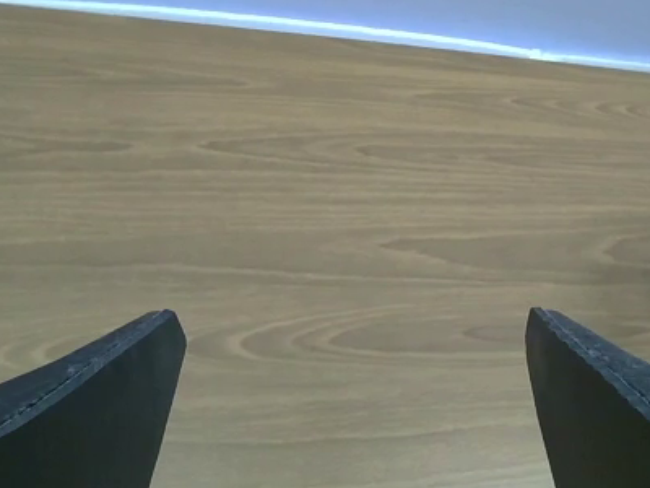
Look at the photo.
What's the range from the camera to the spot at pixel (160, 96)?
515 mm.

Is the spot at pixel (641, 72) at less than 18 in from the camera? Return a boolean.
False

